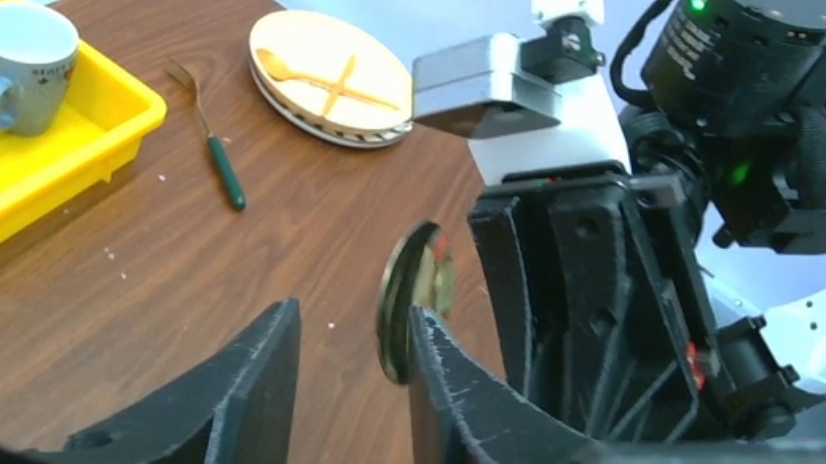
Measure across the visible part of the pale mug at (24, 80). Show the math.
True size ≈ 10.1 cm
Opposite edges: (24, 0), (24, 134)
Size in the image = 134 - 0 = 134 px
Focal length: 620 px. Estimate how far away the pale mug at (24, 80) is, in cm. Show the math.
Depth = focal length × true size / size in the image = 620 × 10.1 / 134 = 46.7 cm
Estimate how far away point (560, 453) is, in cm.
6.8
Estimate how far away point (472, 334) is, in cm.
57.9
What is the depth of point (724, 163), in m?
0.287
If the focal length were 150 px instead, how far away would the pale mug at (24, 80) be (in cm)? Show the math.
Depth = focal length × true size / size in the image = 150 × 10.1 / 134 = 11.3 cm
